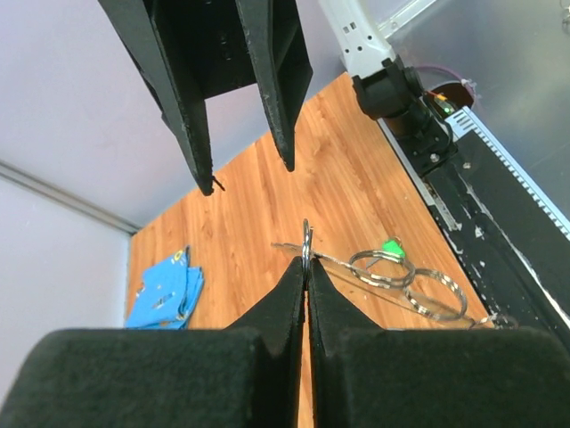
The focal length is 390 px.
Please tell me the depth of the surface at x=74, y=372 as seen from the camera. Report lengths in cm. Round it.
3 centimetres
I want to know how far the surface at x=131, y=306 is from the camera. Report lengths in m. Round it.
0.93 metres
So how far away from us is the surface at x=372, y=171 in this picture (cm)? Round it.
65 centimetres
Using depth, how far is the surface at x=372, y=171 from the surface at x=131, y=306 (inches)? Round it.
26 inches
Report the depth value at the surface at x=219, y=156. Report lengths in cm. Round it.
98 centimetres
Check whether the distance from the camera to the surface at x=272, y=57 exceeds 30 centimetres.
Nope
